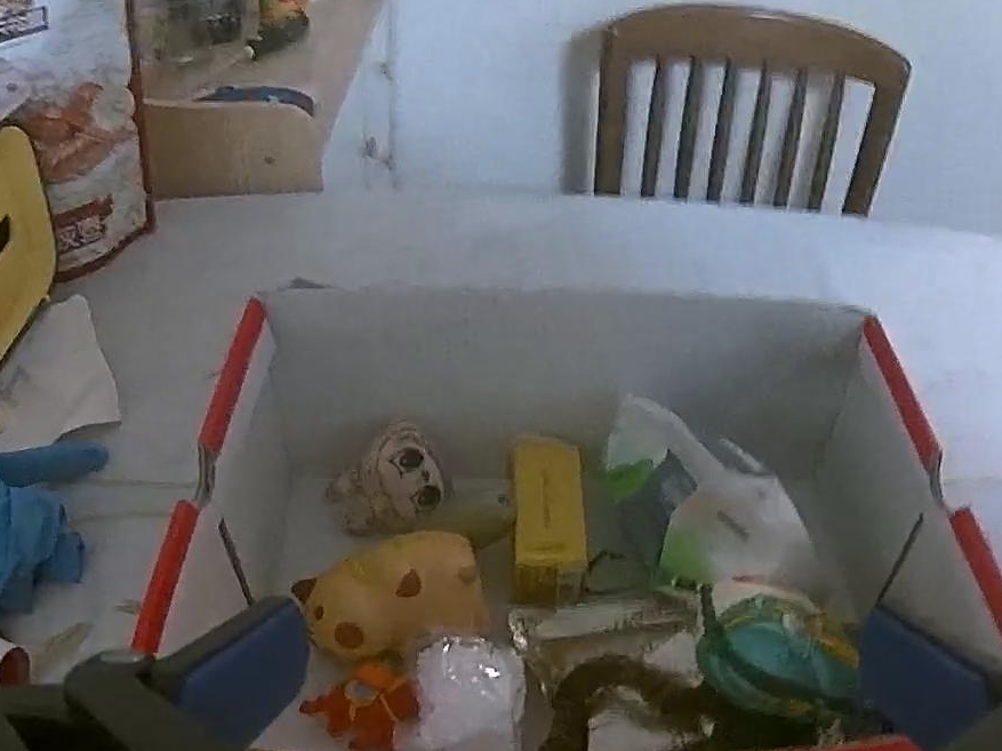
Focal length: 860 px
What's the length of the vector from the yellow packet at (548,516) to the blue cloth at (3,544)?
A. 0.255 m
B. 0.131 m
A
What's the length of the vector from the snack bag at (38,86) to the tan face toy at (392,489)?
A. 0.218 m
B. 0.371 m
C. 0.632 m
B
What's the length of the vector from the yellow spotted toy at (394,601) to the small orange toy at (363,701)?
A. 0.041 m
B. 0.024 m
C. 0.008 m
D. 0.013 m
A
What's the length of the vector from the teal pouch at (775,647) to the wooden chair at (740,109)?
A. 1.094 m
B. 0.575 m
A
